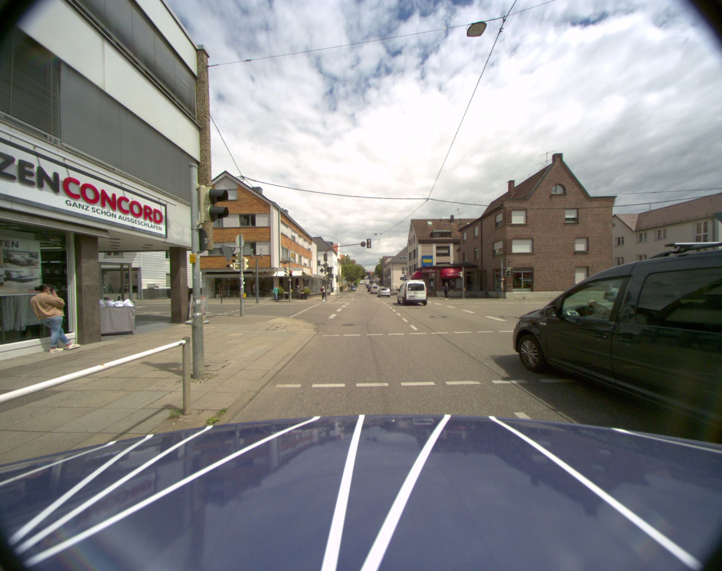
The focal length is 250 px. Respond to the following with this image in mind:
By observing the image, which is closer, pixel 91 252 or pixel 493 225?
pixel 91 252

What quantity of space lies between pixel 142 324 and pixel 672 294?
544 inches

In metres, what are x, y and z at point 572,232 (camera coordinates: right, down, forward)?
(21.01, -5.61, 25.42)

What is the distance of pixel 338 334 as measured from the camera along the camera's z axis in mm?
8973

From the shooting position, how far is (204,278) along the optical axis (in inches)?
1029

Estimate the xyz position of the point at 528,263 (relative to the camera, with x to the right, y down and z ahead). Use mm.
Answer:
(16831, -2526, 25633)

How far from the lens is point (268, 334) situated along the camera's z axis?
8635 millimetres

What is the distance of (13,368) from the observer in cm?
495

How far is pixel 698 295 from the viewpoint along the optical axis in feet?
7.32

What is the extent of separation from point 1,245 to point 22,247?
11.6 inches

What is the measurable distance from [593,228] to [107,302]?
120 feet

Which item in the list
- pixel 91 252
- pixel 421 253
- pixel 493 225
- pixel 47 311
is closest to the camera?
pixel 47 311

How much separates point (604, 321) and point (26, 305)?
1005cm

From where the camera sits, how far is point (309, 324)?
11361mm

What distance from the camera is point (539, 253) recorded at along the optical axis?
2555cm

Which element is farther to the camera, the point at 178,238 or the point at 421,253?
the point at 421,253

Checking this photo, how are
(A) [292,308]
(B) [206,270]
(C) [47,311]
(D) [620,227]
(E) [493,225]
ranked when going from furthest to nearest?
(D) [620,227] > (E) [493,225] > (B) [206,270] > (A) [292,308] > (C) [47,311]

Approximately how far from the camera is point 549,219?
25.5 meters

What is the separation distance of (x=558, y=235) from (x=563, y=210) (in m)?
2.47

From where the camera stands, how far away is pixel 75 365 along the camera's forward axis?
17.2 ft

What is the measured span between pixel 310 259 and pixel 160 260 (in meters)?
20.7

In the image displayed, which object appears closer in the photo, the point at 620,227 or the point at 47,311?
the point at 47,311

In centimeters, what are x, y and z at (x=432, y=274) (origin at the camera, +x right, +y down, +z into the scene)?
(936, -190, 3403)
